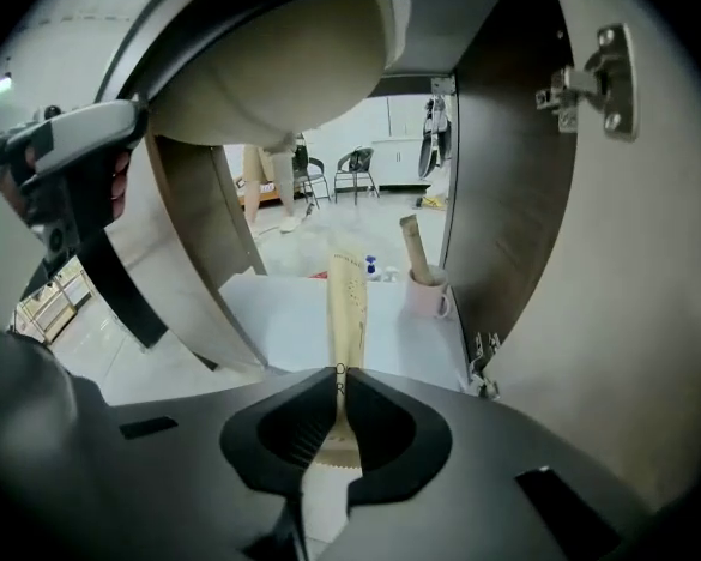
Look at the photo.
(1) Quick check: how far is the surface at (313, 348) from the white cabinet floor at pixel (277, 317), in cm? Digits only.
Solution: 13.6
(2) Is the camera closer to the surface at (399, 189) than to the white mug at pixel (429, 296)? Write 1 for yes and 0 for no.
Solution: 0
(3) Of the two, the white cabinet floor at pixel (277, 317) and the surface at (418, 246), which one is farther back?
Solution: white cabinet floor at pixel (277, 317)
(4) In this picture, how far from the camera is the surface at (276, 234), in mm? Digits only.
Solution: 1696
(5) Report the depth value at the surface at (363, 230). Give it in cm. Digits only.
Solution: 146.0
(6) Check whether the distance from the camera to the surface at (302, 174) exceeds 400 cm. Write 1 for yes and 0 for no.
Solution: 0
